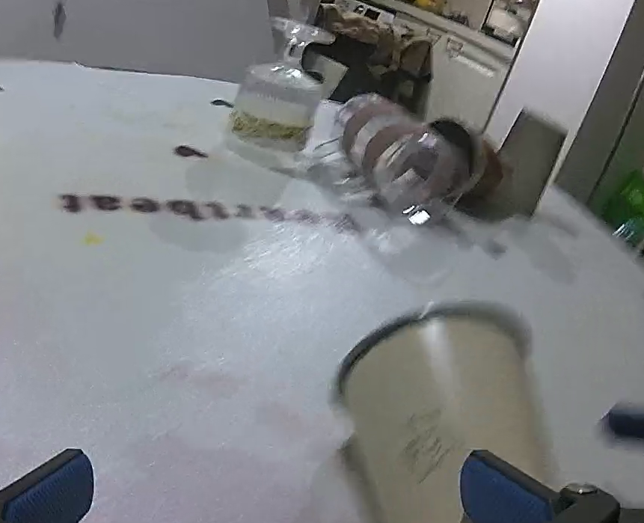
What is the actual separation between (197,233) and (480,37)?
2.214 m

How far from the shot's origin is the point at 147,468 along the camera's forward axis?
0.606 feet

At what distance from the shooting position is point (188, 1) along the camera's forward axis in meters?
1.116

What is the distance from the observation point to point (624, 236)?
166.5 cm

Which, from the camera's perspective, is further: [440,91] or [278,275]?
[440,91]

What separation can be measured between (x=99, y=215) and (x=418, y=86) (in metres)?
1.407

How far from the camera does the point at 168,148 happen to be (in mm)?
437

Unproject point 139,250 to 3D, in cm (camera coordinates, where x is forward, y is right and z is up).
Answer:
(30.0, -10.1, 0.7)

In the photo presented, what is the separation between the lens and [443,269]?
0.412m

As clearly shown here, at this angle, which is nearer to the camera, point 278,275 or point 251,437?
point 251,437

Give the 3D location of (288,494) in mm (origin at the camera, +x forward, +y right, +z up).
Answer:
(197, -12, -87)

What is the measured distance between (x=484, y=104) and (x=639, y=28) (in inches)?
29.39

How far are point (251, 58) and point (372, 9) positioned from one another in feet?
6.167

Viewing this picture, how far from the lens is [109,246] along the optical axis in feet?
0.963

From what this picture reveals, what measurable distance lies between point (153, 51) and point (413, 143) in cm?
91.5

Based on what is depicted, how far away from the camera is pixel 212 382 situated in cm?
23.4

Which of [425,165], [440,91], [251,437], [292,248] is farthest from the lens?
[440,91]

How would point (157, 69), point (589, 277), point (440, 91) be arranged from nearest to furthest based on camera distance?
point (589, 277) → point (157, 69) → point (440, 91)

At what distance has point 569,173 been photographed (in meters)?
1.847

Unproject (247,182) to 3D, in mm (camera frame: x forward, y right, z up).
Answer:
(428, -57, 62)

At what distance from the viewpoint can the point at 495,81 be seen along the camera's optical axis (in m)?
2.108

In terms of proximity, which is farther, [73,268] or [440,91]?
[440,91]

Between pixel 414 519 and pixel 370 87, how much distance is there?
145.1 centimetres
